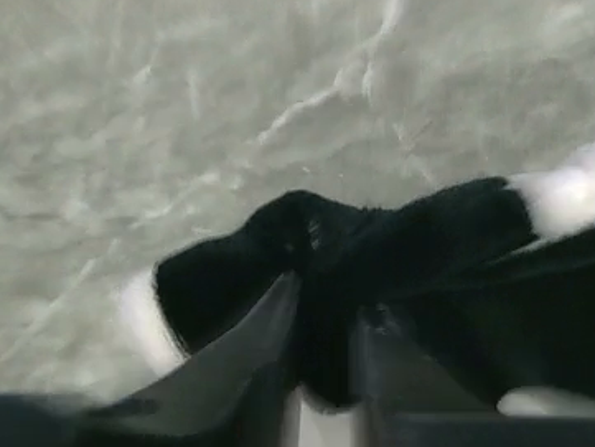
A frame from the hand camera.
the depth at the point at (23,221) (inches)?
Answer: 13.4 inches
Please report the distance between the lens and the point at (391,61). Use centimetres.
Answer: 34.2 centimetres
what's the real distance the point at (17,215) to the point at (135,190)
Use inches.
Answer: 2.4 inches
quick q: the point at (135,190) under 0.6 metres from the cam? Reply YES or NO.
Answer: YES
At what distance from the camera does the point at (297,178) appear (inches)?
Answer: 13.3 inches
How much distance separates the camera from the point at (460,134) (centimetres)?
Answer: 33.6 centimetres
